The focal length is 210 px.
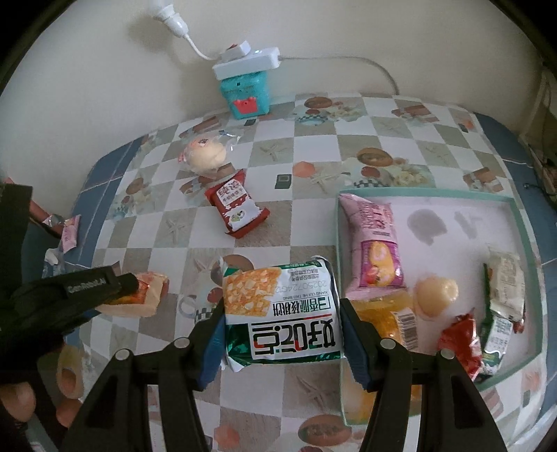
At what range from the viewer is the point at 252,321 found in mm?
103

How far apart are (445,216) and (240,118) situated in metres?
0.382

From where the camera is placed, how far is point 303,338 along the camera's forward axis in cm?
9.9

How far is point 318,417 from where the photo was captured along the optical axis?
0.157 m

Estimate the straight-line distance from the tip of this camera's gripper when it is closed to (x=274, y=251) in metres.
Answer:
0.111

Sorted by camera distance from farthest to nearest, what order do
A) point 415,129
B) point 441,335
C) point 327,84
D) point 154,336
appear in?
point 327,84 > point 415,129 > point 154,336 > point 441,335

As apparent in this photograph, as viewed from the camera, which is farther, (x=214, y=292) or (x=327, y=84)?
(x=327, y=84)

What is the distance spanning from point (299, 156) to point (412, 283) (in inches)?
8.71

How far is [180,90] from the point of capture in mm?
339

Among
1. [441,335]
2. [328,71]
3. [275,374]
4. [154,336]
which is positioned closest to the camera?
[441,335]

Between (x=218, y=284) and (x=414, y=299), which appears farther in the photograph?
(x=218, y=284)

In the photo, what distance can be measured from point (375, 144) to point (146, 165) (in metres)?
0.437

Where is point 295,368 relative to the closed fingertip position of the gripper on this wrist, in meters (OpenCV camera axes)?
(0.012, 0.083, 0.053)

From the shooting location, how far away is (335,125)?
1.000 ft

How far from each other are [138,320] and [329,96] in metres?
0.499

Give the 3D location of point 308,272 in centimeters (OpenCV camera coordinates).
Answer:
(1.4, 1.4, 11.1)

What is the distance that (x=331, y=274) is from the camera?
0.370ft

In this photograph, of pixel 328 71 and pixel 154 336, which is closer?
pixel 154 336

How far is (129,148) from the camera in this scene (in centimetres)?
42.8

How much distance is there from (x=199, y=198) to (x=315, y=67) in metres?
0.332

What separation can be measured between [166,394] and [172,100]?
53.5cm

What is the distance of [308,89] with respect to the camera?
0.352 meters

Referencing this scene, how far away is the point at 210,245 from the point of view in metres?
0.254

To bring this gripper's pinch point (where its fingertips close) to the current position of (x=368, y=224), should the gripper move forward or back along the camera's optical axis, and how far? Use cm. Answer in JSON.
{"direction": "forward", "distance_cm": 5.2}

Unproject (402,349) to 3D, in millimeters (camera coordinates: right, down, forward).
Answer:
(48, 42, 69)

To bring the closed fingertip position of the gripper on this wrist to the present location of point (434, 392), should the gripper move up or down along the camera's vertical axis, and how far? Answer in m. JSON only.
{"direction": "down", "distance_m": 0.018}

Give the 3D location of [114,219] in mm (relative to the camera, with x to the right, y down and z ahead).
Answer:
(-324, -49, 319)
